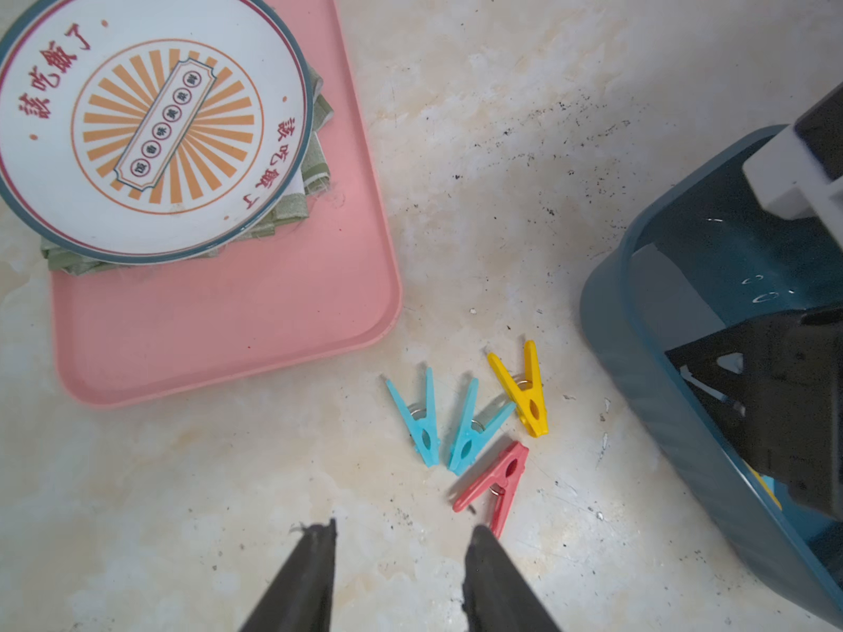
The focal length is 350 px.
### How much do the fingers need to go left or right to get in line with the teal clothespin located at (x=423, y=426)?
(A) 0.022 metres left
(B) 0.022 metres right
B

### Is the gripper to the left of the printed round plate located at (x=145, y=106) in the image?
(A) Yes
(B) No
B

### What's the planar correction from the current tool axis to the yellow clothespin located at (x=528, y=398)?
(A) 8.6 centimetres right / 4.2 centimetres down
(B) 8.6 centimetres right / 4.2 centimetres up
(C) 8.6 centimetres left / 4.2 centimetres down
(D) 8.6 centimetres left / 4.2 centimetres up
A

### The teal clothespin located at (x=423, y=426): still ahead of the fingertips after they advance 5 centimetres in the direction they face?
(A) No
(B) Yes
B

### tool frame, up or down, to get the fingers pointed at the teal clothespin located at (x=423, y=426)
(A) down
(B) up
A

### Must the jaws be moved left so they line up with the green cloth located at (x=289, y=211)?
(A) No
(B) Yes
B

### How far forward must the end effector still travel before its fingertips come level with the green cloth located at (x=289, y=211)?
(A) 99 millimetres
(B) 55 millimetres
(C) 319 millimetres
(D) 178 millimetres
D

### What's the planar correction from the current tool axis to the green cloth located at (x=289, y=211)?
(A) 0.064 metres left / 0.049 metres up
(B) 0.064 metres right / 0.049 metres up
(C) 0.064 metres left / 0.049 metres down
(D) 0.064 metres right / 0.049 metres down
A

